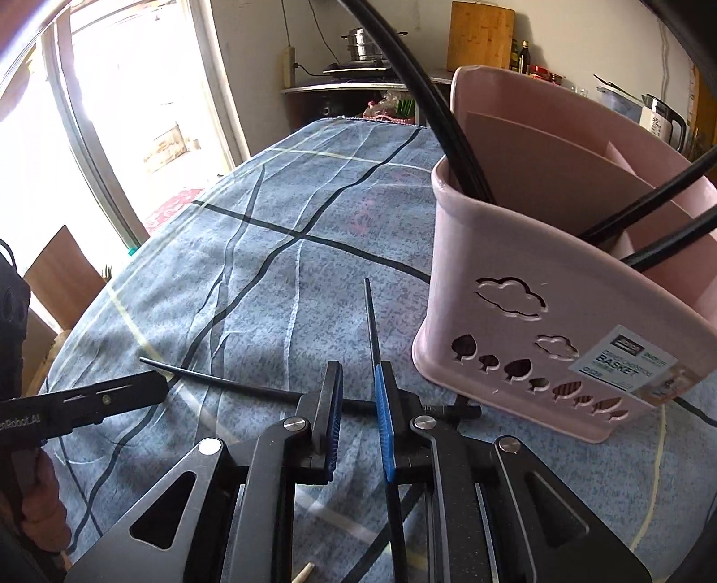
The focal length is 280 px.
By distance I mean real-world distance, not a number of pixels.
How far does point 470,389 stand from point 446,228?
3.68 inches

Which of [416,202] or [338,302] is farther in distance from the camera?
[416,202]

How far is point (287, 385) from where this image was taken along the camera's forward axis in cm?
14.7

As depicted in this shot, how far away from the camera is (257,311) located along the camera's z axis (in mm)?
181

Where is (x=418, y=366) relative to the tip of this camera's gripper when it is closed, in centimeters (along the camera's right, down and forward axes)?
(3.3, 0.0, 1.8)

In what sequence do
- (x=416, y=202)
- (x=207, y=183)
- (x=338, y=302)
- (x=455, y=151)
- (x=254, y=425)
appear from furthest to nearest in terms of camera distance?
(x=207, y=183) > (x=416, y=202) > (x=338, y=302) > (x=254, y=425) > (x=455, y=151)

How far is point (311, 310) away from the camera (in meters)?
0.18

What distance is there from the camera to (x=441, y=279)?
0.312 ft

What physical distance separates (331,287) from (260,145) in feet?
4.37

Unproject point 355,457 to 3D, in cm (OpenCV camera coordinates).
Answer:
(-0.1, 7.7, 12.0)

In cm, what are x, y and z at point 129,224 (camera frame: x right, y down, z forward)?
(-95.8, -32.6, 83.4)

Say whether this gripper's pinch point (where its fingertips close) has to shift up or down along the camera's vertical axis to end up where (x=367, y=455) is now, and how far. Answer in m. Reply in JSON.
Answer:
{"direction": "down", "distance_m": 0.039}

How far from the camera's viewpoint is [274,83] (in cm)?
99.3

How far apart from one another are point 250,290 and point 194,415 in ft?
0.32

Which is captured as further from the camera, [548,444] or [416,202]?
[416,202]

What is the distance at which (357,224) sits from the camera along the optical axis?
225 millimetres

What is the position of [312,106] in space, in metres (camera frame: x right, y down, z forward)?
(-0.238, -1.044, 1.203)

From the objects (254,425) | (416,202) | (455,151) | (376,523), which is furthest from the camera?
(416,202)

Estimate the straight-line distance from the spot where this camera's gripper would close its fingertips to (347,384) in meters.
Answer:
0.02

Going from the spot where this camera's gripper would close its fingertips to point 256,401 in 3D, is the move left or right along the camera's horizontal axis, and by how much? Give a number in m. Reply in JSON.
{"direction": "left", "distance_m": 0.058}

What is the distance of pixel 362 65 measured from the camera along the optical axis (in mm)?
854

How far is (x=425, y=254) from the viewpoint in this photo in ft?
0.65

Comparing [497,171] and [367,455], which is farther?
[367,455]

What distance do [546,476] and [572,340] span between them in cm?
4.7

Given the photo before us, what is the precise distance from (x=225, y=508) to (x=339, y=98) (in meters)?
1.50

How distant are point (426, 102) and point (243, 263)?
0.19 metres

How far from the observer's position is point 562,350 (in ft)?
0.26
